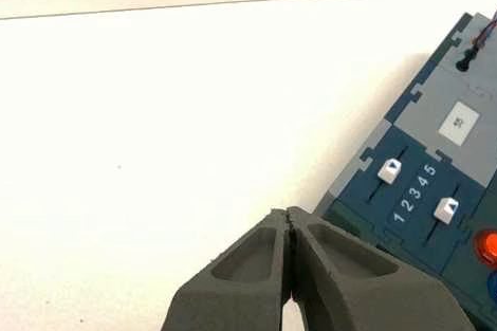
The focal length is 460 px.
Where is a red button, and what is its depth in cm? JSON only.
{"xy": [493, 243], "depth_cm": 37.4}
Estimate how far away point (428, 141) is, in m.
0.425
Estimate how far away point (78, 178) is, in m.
0.453
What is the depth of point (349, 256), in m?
0.098
